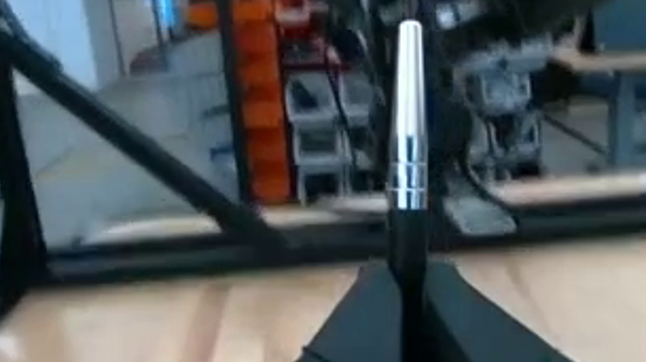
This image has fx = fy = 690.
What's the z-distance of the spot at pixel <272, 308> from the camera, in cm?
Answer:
Close to 55.1cm.
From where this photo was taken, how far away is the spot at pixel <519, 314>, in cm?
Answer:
The spot at pixel <519, 314> sits about 50.3cm away.
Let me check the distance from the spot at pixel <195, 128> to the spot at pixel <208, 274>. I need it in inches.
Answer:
It's about 85.6in.
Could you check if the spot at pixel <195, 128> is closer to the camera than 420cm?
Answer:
Yes.
